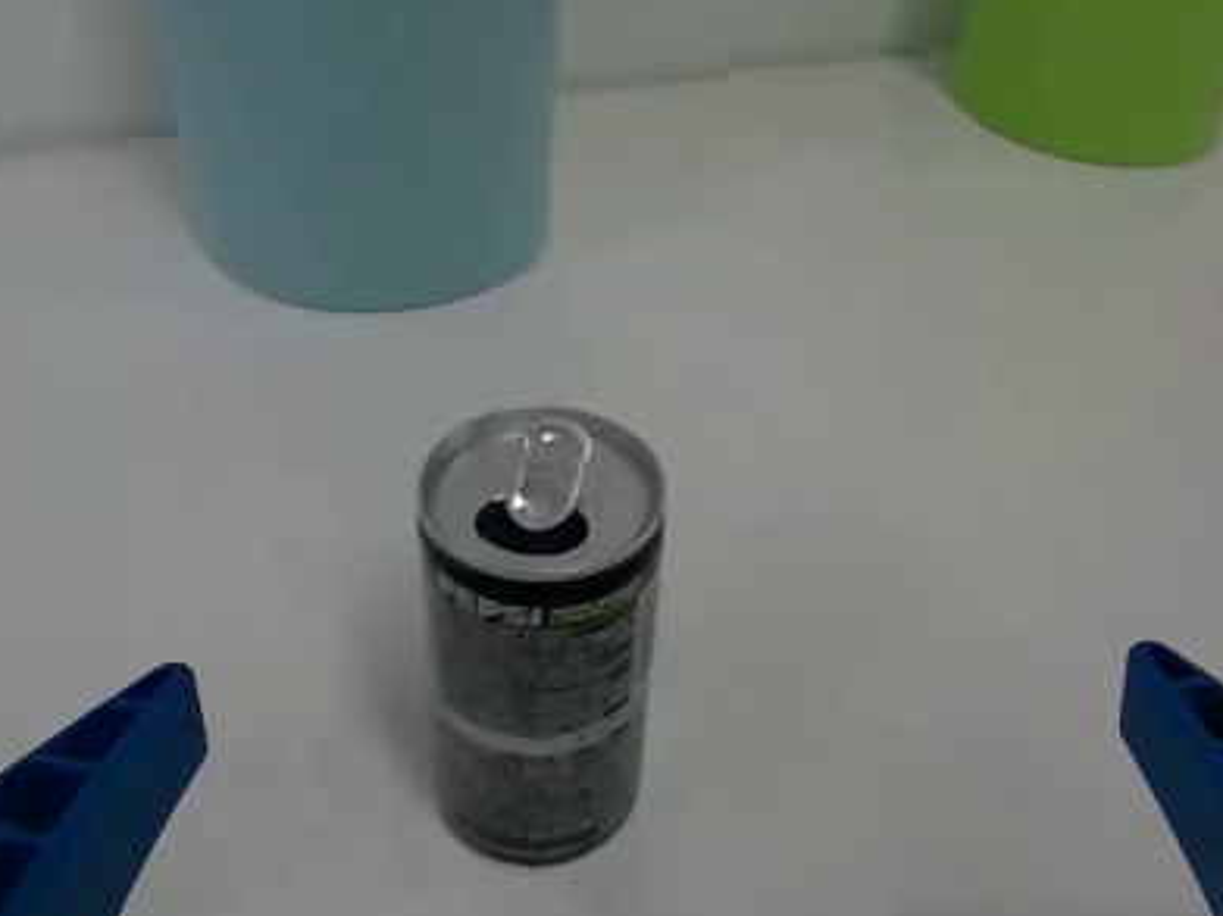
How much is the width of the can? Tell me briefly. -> Roughly 4.8 centimeters.
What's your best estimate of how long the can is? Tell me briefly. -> Somewhere around 10.6 centimeters.
